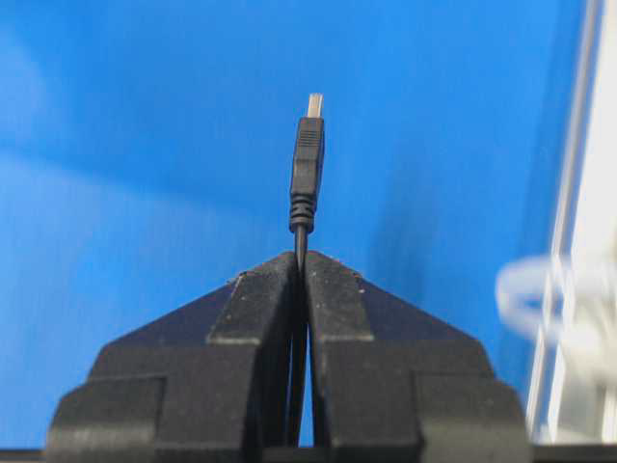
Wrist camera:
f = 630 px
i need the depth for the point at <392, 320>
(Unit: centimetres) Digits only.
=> 9.2
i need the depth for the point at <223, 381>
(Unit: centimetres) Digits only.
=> 7.2
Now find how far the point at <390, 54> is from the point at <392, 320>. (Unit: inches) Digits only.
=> 7.3
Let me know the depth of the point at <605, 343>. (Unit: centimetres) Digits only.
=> 17.2
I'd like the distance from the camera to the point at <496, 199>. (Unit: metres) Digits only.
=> 0.227
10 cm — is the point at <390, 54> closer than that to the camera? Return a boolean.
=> False
